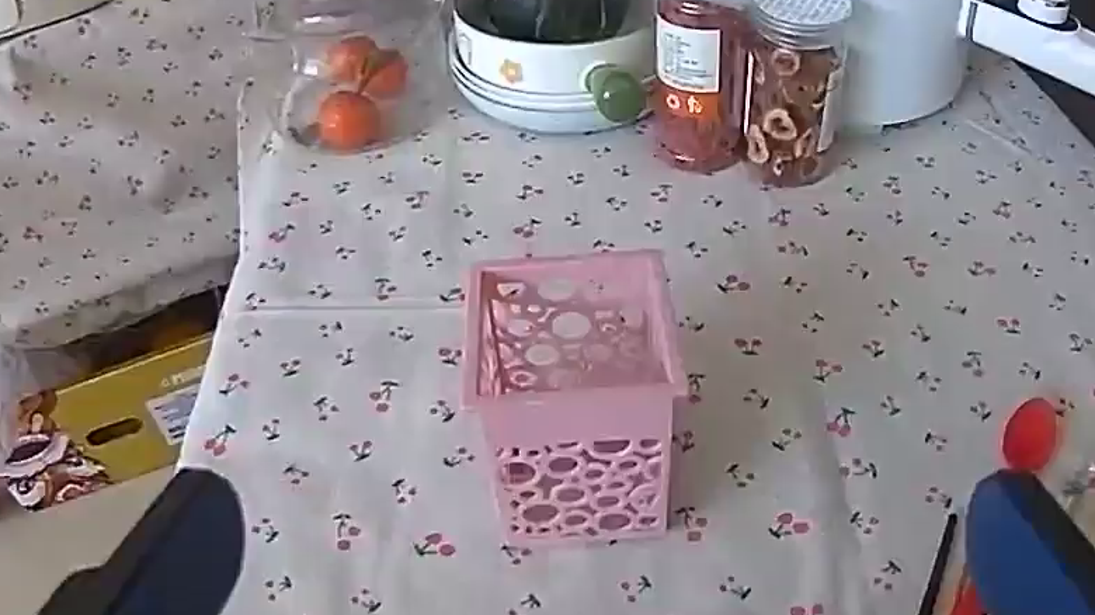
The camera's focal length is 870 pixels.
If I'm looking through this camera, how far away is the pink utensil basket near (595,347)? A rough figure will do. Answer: 37 centimetres, roughly.
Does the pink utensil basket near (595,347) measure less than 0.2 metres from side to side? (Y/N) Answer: Y
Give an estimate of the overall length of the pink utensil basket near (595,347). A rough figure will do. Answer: My estimate is 12 centimetres.
